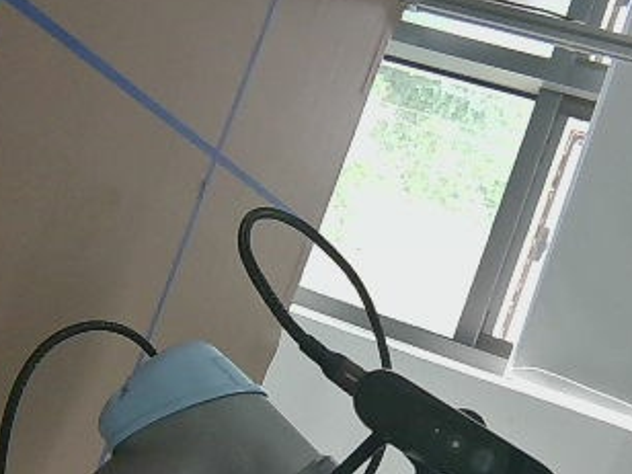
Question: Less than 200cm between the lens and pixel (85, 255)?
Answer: Yes

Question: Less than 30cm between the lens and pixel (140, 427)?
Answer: No

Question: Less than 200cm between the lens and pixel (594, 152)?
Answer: No

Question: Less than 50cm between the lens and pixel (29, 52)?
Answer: No

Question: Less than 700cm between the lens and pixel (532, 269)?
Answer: Yes

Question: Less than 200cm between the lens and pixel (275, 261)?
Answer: Yes

